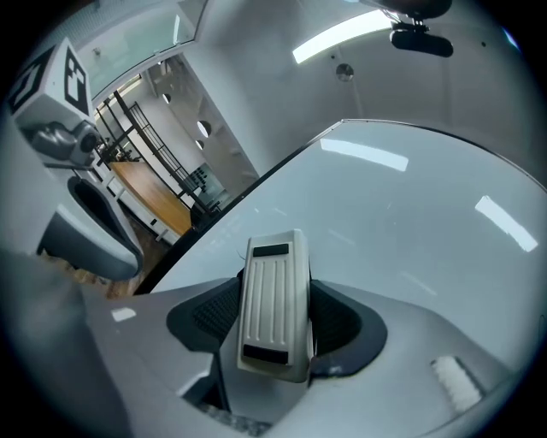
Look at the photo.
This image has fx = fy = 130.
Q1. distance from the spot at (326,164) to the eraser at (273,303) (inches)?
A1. Around 9.2 inches.

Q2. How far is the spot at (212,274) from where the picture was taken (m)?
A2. Around 0.161 metres.

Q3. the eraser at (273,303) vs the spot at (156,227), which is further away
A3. The spot at (156,227).

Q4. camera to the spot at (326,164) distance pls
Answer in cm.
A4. Around 22.2 centimetres.

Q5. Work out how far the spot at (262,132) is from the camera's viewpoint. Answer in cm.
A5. Around 238.5 centimetres.

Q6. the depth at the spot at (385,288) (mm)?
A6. Around 79 millimetres.

